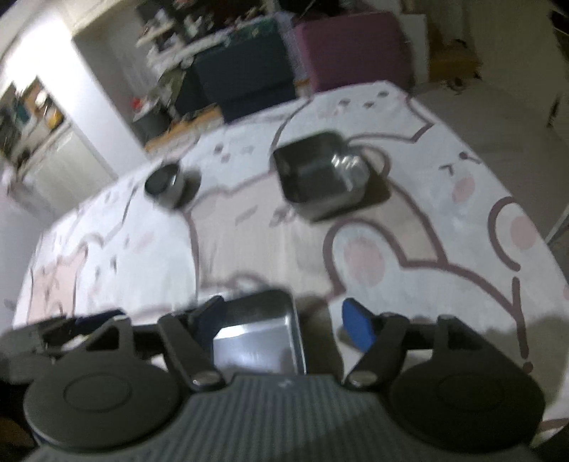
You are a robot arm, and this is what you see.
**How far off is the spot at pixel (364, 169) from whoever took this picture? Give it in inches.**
11.9 inches

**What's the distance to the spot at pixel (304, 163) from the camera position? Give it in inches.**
15.4 inches

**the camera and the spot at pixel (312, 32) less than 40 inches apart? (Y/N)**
N

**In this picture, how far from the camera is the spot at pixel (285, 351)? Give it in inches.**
9.9 inches

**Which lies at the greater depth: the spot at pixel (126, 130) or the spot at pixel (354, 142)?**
The spot at pixel (126, 130)

